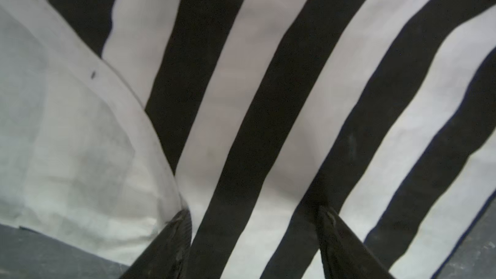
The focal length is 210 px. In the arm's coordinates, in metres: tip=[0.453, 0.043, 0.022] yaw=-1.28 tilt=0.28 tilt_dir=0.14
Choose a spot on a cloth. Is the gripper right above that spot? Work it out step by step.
Cloth: at (331, 65)
Going straight down, the gripper lands at: (253, 216)
Gap right in the picture ≈ 0.033 m
Gap up in the picture ≈ 0.068 m
Picture right, in the arm's axes = (cos(yaw), sin(yaw)) = (cos(-1.28), sin(-1.28)) = (0.287, -0.958)
Picture up, in the arm's axes = (-sin(yaw), cos(yaw)) = (0.958, 0.287)
Move = gap right × picture right + gap up × picture up = 0.033 × (0.287, -0.958) + 0.068 × (0.958, 0.287) = (0.075, -0.012) m
Target = tip + move = (0.453, 0.043) + (0.075, -0.012) = (0.528, 0.031) m
Length of the move = √(0.075² + (-0.012)²) = 0.076 m
Lined up (within 0.02 m)? 0.076 ≥ 0.02, so no
